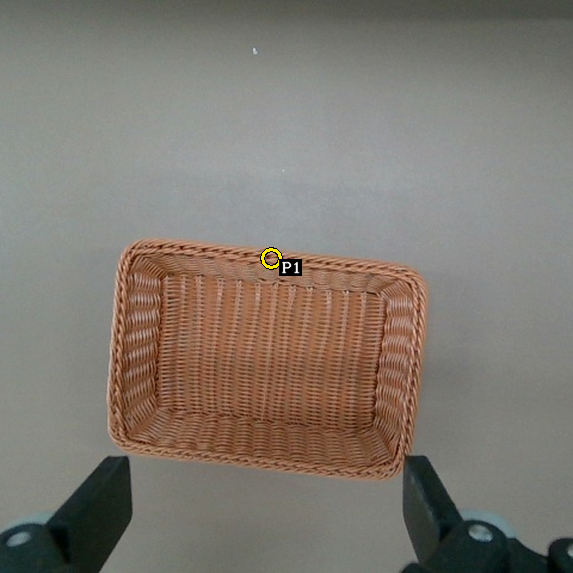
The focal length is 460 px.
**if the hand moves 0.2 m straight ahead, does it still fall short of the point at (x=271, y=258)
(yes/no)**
Yes.

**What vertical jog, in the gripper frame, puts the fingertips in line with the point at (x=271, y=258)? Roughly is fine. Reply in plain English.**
In the tool frame, the up-or-down offset from the tool line to the point at (x=271, y=258) is 0.07 m up.

